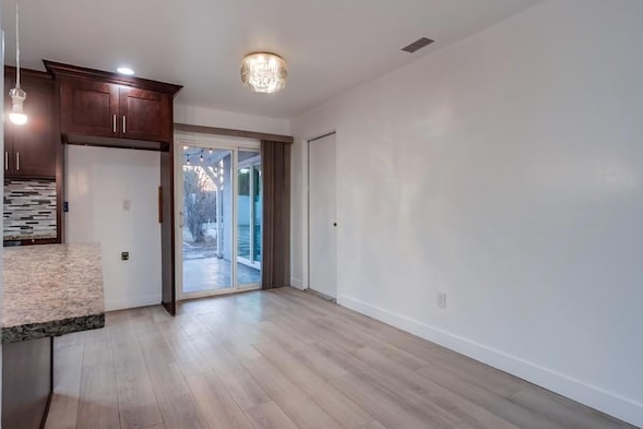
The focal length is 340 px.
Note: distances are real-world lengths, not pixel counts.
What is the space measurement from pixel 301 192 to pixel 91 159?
263 centimetres

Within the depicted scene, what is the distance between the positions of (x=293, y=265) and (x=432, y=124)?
3.02m

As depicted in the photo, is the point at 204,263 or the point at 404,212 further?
the point at 204,263

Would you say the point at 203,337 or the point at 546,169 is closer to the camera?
the point at 546,169

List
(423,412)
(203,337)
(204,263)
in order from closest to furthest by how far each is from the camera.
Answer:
(423,412) → (203,337) → (204,263)

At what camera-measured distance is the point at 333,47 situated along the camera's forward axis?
9.42ft

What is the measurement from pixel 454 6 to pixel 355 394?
2.66 m

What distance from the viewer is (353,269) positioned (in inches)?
158

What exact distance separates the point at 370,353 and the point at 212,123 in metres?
3.48

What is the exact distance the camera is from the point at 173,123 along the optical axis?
3.75 metres

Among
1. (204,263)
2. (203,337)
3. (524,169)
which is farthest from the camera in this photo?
(204,263)

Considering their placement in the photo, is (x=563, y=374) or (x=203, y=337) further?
(x=203, y=337)

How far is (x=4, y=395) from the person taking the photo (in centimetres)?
113

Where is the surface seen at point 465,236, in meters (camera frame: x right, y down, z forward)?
(1.17, 0.18, 2.78)

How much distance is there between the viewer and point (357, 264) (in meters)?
3.93

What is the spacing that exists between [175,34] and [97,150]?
1950mm

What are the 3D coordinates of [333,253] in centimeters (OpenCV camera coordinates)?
(15, 52, 443)

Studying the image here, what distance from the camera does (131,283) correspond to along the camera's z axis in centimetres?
401

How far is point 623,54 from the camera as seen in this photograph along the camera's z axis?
1.97 metres

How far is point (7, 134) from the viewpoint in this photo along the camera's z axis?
3095 millimetres

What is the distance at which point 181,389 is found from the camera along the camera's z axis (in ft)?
7.34

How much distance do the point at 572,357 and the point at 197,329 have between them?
3.05m

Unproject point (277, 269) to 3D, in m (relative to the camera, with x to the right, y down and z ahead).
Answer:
(-0.66, 0.82, 5.03)
